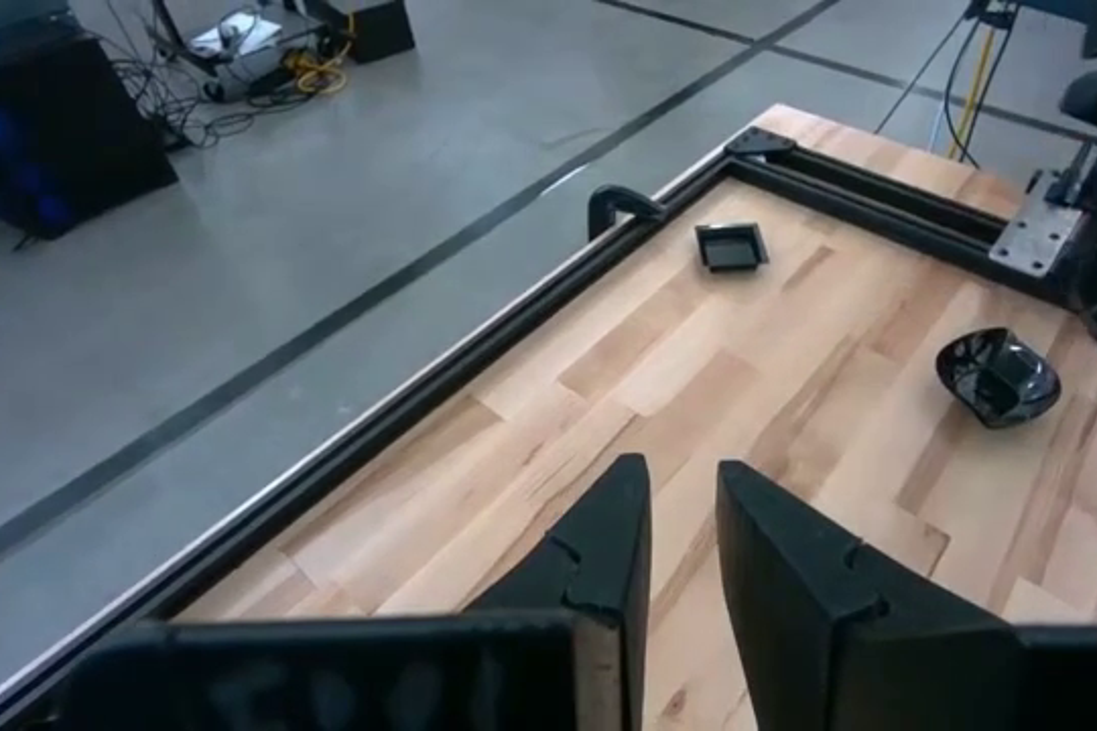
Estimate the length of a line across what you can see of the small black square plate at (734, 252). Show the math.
Physical size ≈ 6.2 cm
Opposite edges: (699, 247), (764, 247)
Apparent size = 764 − 699 = 65 px
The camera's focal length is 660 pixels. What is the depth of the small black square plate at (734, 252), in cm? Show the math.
Depth = focal length × physical size ÷ apparent size = 660 × 6.2 ÷ 65 = 63.0 cm
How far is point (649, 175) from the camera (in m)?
2.324
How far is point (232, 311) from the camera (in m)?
1.895
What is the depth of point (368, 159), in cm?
244.8
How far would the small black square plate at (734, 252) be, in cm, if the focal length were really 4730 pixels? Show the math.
Depth = focal length × physical size ÷ apparent size = 4730 × 6.2 ÷ 65 = 451.2 cm
